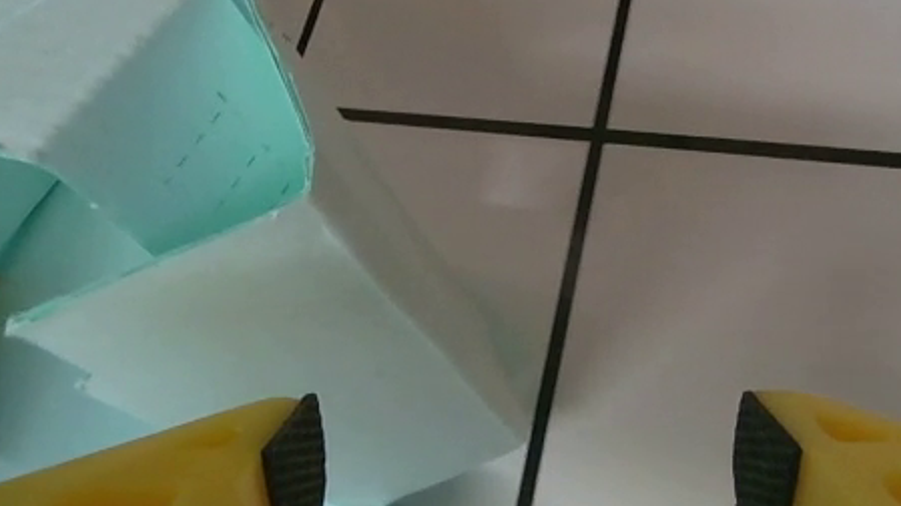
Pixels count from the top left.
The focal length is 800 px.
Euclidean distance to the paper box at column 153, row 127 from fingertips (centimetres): 6.5
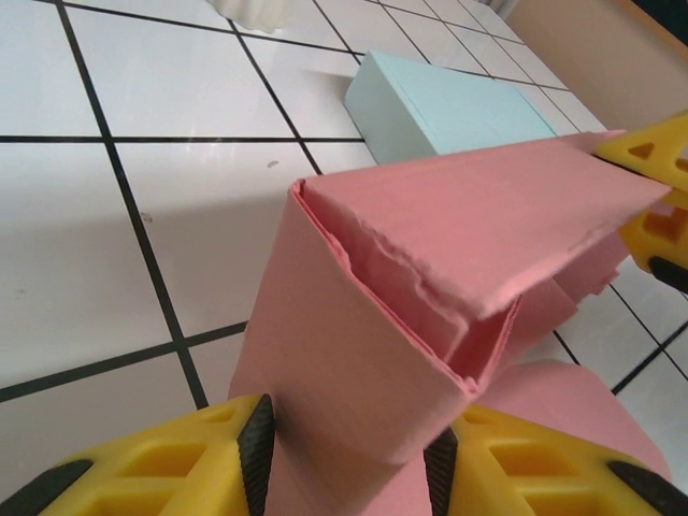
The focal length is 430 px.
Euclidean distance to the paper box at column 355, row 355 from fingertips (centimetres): 3.4
